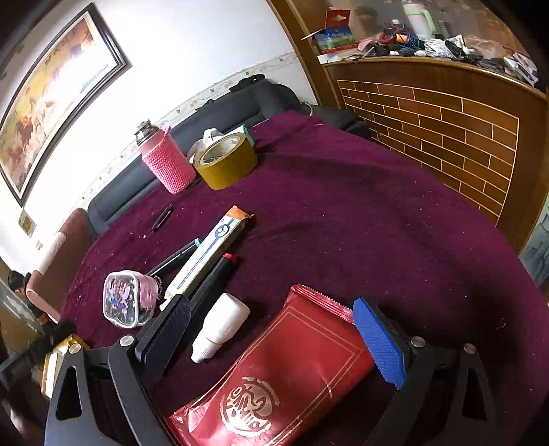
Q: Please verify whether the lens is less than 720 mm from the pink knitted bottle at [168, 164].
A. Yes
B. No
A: A. Yes
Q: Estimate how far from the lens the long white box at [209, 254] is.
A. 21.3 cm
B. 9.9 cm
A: A. 21.3 cm
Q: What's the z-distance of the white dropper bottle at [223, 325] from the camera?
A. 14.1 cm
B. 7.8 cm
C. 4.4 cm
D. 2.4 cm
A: A. 14.1 cm
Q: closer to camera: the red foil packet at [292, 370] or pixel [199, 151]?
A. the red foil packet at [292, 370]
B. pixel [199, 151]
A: A. the red foil packet at [292, 370]
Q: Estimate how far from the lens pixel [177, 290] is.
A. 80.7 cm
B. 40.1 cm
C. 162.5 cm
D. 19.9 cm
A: D. 19.9 cm
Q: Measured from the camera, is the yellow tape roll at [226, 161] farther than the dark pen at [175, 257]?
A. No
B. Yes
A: B. Yes
